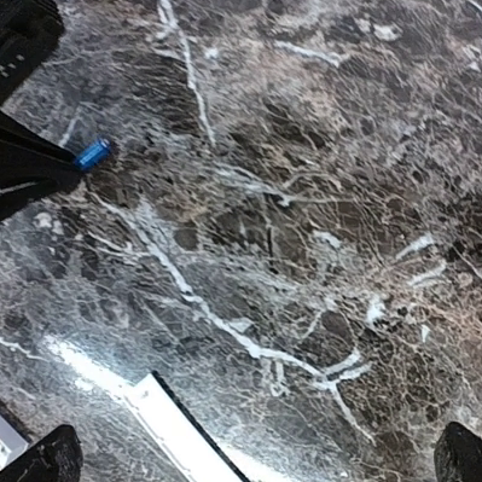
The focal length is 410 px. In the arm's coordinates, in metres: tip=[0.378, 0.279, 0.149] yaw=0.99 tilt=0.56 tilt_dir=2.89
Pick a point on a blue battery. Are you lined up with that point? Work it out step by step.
Blue battery: at (97, 151)
Spot straight below the gripper: (306, 355)
Offset right in the image ≈ -0.129 m
Offset up in the image ≈ 0.122 m
Image right, in the arm's axes = (cos(yaw), sin(yaw)) = (cos(0.99), sin(0.99)) = (0.549, 0.836)
Image up, in the arm's axes = (-sin(yaw), cos(yaw)) = (-0.836, 0.549)
Move = offset right · image right + offset up · image up = -0.129 · (0.549, 0.836) + 0.122 · (-0.836, 0.549) = (-0.173, -0.041) m
Target = tip + move = (0.378, 0.279) + (-0.173, -0.041) = (0.205, 0.238) m
Length of the move = √((-0.173)² + (-0.041)²) = 0.178 m
Lined up (within 0.02 m)? 0.178 ≥ 0.02, so no
